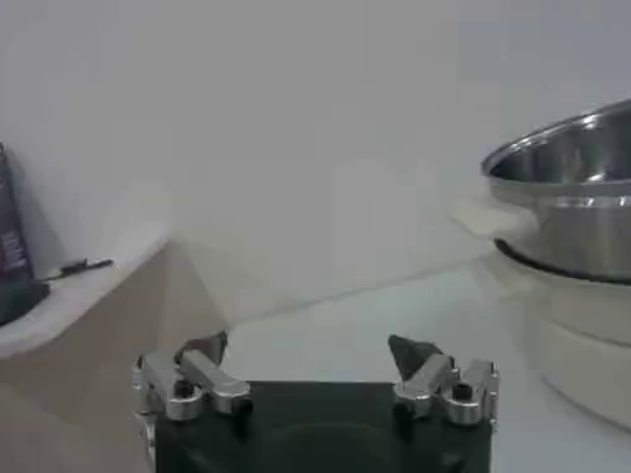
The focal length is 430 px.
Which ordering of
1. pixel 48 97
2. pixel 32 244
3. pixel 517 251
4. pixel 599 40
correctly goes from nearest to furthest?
pixel 517 251, pixel 599 40, pixel 48 97, pixel 32 244

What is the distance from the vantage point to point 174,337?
0.841 m

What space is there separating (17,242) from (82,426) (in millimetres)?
462

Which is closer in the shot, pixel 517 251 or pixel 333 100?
pixel 517 251

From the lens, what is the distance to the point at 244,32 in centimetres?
66.5

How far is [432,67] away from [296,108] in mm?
220

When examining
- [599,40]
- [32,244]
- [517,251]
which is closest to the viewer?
[517,251]

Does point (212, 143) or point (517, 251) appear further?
point (212, 143)

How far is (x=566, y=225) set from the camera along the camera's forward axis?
1.040ft

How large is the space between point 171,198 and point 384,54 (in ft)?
1.430

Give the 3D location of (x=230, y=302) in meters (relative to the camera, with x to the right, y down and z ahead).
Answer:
(-0.164, 0.127, 0.808)

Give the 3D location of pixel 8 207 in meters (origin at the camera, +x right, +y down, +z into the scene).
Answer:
(-0.560, -0.053, 0.735)

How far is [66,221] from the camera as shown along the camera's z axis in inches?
30.85

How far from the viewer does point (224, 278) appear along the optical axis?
79.4 centimetres

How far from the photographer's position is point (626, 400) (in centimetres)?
34.7

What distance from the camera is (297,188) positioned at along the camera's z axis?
734mm

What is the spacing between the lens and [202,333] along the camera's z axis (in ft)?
2.731

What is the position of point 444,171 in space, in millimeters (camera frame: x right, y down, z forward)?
(210, -106, 708)

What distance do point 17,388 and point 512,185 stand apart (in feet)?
3.488

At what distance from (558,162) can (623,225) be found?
23.0 cm

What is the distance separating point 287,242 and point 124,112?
0.364 metres

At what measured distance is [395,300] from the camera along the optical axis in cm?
70.7

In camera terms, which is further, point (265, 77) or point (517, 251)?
point (265, 77)
